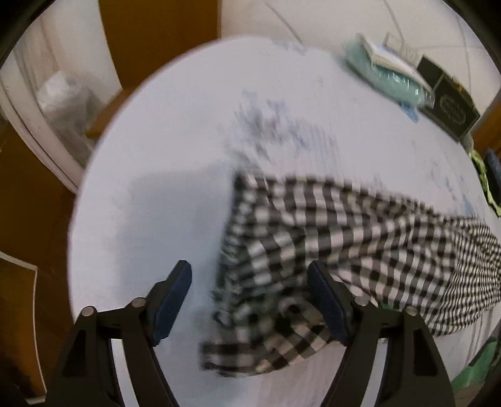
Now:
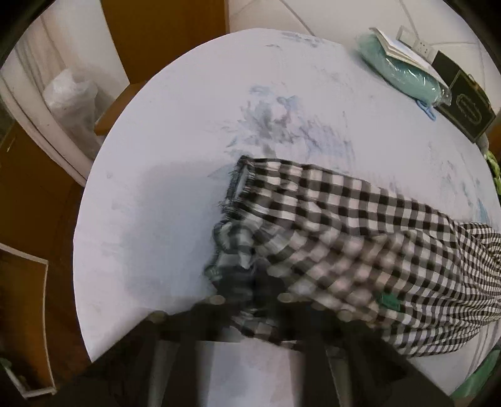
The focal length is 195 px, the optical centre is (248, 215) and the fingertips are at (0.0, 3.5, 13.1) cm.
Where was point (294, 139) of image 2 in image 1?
[283, 139]
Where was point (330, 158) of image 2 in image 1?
[316, 157]
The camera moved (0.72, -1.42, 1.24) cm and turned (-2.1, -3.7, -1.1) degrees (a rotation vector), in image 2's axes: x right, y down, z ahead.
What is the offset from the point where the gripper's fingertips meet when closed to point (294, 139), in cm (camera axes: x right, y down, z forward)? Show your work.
In image 1: (283, 139)
Lens distortion: small
Without the rotation = (283, 139) rotated by (2.1, 3.7, 1.1) degrees = (298, 130)
Shift in y = 130 - 139 = -9 px, too small to triangulate
Estimated depth ≈ 20.3 cm
Right of the camera ≈ 5.2 cm
Down from the camera ≈ -8.6 cm
From the fingertips = (right, down, depth) - fingertips = (5.2, -8.6, 20.3) - (0.0, 3.5, 13.1) = (5.2, -12.1, 7.2) cm
If I closed now, would that point be between the fingertips? no
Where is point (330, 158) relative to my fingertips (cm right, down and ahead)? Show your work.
In image 1: (316, 157)
Lens distortion: small
Without the rotation = (316, 157) rotated by (2.1, 3.7, 1.1) degrees = (333, 149)
Shift in y = 149 - 158 = -9 px, too small to triangulate
Estimated depth ≈ 19.5 cm
Right of the camera ≈ 9.1 cm
Down from the camera ≈ -6.3 cm
From the fingertips = (right, down, depth) - fingertips = (9.1, -6.3, 19.5) - (0.0, 3.5, 13.1) = (9.1, -9.8, 6.4) cm
If I closed now, would that point be between the fingertips? no
